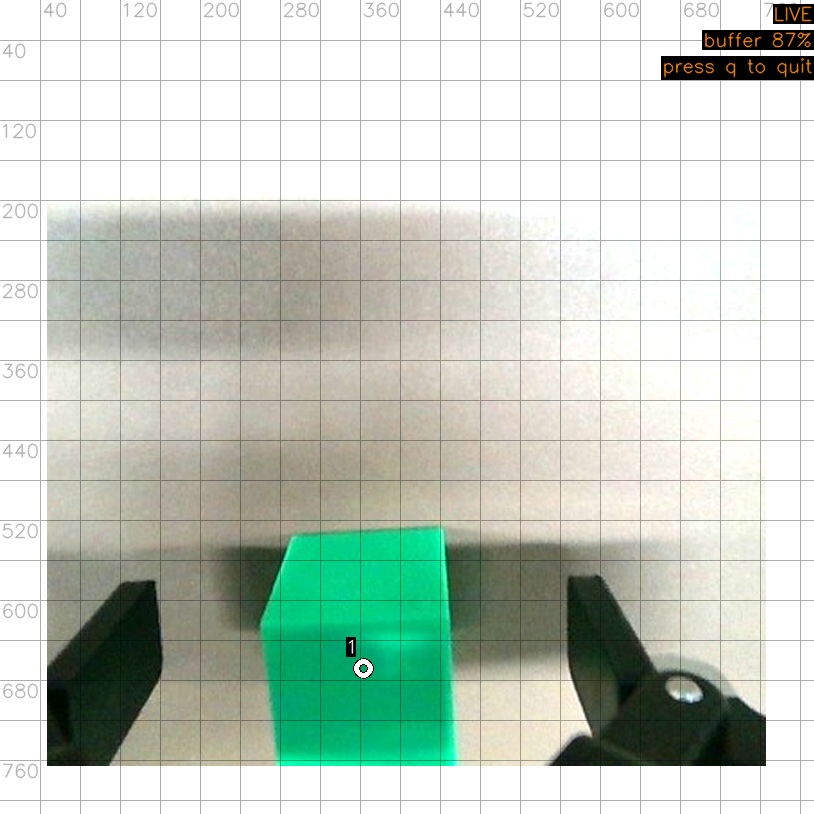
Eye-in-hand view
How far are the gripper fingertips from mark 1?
1.4 in

